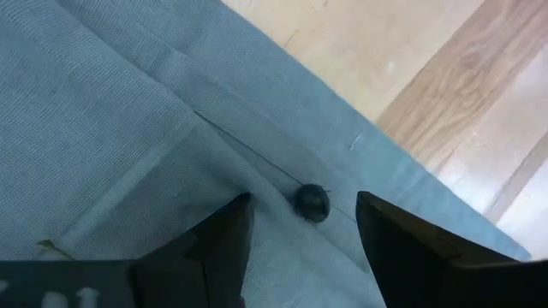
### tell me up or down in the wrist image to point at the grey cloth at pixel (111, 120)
It has to go up to point at the grey cloth at pixel (111, 120).

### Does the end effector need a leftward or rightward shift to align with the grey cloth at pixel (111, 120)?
I'd say left.

